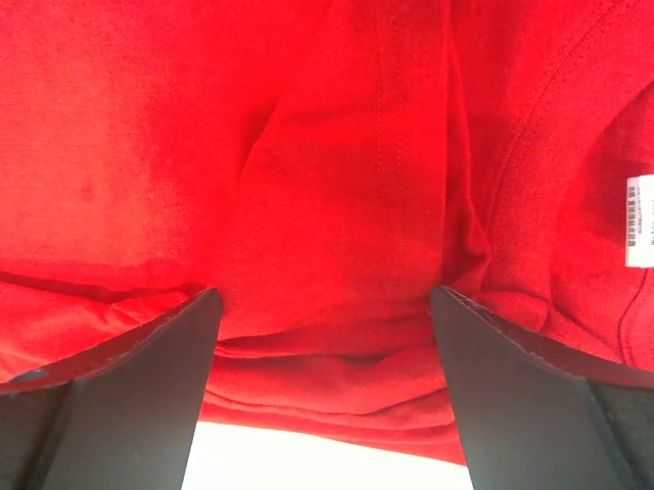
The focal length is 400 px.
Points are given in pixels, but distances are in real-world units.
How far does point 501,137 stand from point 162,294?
15.3cm

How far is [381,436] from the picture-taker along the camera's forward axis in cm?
16.9

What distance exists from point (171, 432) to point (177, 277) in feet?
0.294

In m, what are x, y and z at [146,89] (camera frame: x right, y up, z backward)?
(-0.069, 0.061, -0.150)

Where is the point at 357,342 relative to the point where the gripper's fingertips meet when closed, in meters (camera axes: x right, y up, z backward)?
(0.013, -0.020, -0.012)

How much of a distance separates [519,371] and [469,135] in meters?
0.077

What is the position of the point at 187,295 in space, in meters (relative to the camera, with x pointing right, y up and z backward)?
(-0.064, -0.020, -0.180)

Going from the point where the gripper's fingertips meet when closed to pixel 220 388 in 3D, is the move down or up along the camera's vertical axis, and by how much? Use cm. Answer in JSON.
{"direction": "down", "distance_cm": 4.0}

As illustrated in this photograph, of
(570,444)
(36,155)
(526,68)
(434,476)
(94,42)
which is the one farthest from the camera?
(434,476)

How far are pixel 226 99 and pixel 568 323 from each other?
0.482ft

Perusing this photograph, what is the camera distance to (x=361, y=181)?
13.9cm

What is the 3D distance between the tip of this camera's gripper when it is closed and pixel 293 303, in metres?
0.016

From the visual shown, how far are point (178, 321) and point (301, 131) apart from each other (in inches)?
2.86

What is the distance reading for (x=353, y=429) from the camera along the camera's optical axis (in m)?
0.172

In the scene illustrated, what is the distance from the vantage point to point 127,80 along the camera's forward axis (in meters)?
0.150

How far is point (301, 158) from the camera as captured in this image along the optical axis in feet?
0.456

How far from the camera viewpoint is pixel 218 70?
0.140m

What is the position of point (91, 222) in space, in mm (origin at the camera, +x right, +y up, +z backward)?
(-109, 13, -182)

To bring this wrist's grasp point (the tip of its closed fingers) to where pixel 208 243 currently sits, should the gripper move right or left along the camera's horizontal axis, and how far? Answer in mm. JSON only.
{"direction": "left", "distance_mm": 50}

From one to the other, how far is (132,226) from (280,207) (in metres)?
0.077

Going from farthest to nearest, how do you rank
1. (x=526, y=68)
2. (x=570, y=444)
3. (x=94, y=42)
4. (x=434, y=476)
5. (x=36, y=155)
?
(x=434, y=476) > (x=36, y=155) > (x=94, y=42) > (x=526, y=68) > (x=570, y=444)

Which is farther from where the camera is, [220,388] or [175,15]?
[220,388]

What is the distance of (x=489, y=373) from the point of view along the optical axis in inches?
3.86

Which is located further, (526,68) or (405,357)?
(405,357)

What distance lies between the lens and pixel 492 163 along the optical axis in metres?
0.130

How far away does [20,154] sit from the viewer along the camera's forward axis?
6.91 inches

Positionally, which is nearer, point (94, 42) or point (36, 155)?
point (94, 42)
